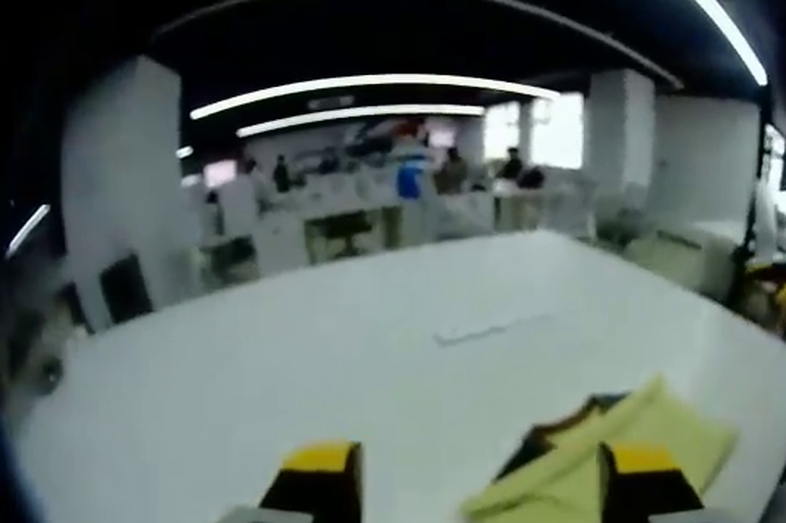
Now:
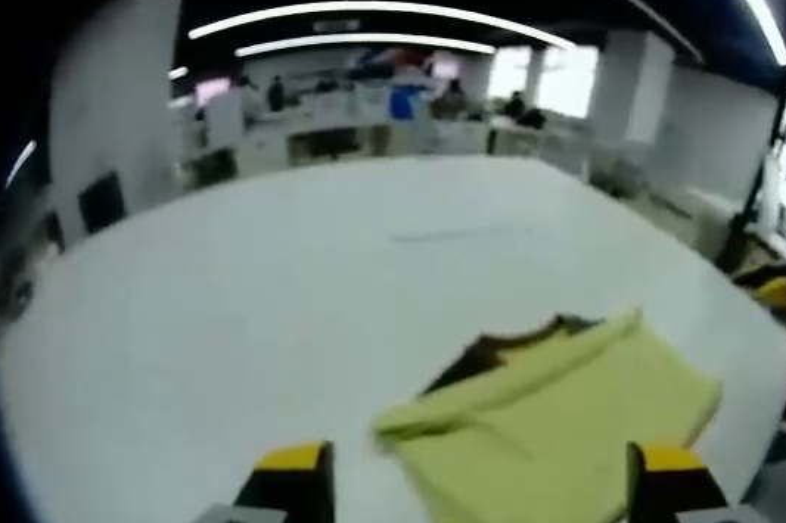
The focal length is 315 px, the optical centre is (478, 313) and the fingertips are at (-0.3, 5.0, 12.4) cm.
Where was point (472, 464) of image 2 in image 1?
out of view
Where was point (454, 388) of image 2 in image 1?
[519, 472]
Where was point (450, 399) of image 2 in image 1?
[517, 481]
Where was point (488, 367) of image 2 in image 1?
[543, 452]
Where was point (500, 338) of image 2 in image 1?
[548, 425]
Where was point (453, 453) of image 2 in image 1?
[527, 521]
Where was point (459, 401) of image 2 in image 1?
[524, 481]
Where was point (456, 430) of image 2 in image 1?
[526, 503]
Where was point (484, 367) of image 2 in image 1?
[539, 452]
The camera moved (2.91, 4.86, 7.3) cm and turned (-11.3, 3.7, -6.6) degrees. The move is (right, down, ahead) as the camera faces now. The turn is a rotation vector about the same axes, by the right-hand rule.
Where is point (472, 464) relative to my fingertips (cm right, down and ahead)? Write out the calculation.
Match in image 1: out of view, so can't triangulate
Depth by eye ~ 22.6 cm
Right of the camera ~ -0.4 cm
Down from the camera ~ 11.8 cm
From the fingertips = (right, down, depth) - fingertips = (-0.4, 11.8, 22.6) - (-0.3, 5.0, 12.4) = (-0.1, 6.8, 10.2) cm
Is that point where the fingertips would close? no
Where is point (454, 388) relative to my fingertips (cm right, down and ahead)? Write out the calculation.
Match in image 1: (519, 472)
Lens distortion: too large to triangulate
Depth by eye ~ 27.8 cm
Right of the camera = (x - centre x) * depth / focal length = (454 - 478) * 27.8 / 315 = -2.1 cm
Down from the camera = (y - centre y) * depth / focal length = (388 - 313) * 27.8 / 315 = 6.6 cm
From the fingertips = (right, down, depth) - fingertips = (-2.1, 6.6, 27.8) - (-0.3, 5.0, 12.4) = (-1.8, 1.6, 15.4) cm
Is that point where the fingertips would close? no
